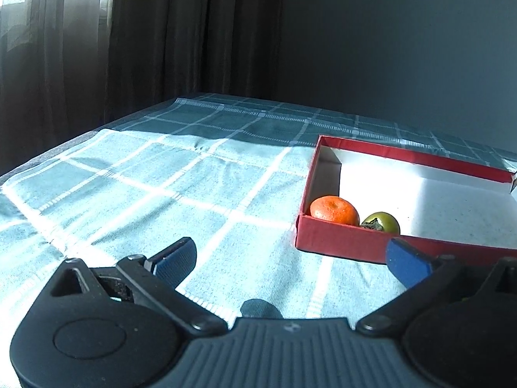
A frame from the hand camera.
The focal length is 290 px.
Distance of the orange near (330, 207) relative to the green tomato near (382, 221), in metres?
Roughly 0.042 m.
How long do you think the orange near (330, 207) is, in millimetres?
Roughly 39 mm.
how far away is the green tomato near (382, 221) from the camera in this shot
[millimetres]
Roughly 215 mm.
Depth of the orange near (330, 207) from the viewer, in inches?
Roughly 8.8 in.
